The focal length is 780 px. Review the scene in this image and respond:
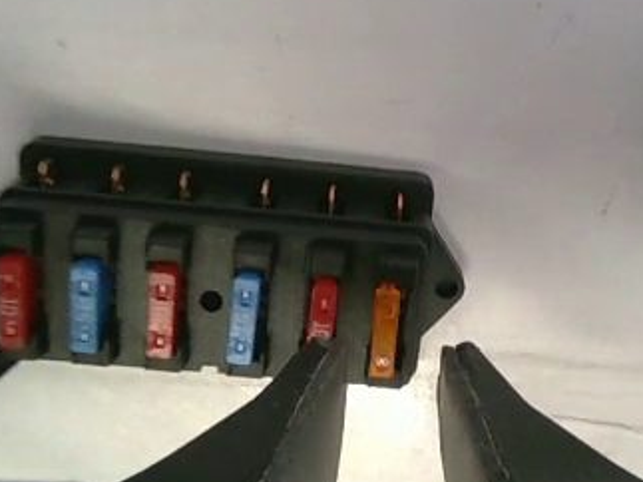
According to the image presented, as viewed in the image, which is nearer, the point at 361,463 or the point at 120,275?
the point at 120,275

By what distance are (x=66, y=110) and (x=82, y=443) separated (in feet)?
0.300

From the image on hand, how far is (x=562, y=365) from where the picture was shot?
0.206 m

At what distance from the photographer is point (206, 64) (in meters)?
0.185

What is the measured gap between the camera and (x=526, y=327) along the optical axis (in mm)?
203

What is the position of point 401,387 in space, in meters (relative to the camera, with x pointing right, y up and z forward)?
(0.020, -0.036, 0.192)

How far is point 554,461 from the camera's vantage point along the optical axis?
8.4cm

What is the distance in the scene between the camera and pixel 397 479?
220 mm

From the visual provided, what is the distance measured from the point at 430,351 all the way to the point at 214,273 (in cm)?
6.2

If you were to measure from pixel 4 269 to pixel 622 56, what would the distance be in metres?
0.151

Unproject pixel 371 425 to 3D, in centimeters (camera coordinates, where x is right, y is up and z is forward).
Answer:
(1.4, -5.1, 21.5)

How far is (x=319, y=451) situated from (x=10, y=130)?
0.126m

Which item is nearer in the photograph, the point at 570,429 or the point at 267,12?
the point at 267,12

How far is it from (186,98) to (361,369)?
0.076 meters

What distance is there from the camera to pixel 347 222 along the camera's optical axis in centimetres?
18.2

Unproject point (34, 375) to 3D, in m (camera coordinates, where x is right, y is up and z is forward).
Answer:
(-0.075, -0.036, 0.215)

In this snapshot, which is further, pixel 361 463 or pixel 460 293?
pixel 361 463

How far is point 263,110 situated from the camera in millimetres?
188

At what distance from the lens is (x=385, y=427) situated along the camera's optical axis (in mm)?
215

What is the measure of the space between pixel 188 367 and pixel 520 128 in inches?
3.95

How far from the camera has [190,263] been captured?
0.185m
